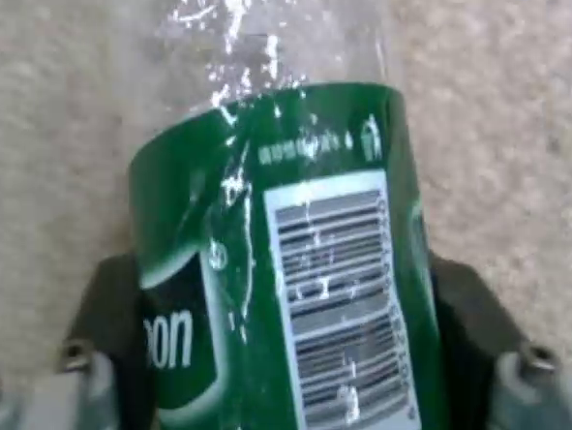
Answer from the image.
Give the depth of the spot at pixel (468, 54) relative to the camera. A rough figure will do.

roughly 147mm

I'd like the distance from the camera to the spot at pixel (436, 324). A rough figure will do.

roughly 106mm

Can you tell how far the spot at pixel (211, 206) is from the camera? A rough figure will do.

roughly 90mm

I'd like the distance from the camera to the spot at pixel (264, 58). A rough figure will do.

roughly 92mm

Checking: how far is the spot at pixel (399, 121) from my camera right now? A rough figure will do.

roughly 107mm

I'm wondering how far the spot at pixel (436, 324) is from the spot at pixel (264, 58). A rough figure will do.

roughly 57mm

